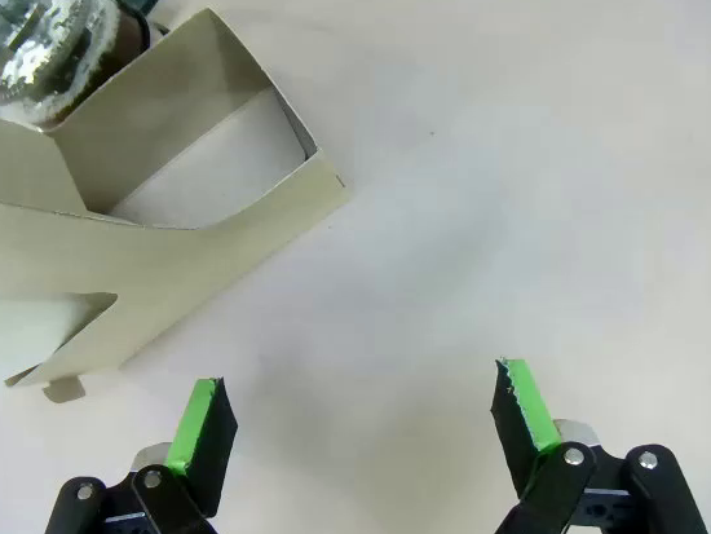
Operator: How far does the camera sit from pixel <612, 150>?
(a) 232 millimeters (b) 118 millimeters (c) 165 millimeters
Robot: (a) 232 millimeters
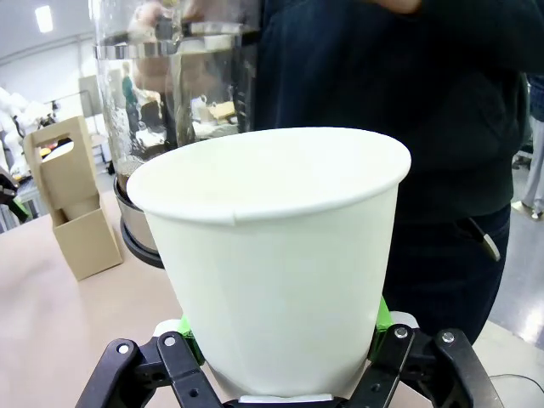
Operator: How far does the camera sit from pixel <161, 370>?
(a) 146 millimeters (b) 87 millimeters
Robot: (b) 87 millimeters
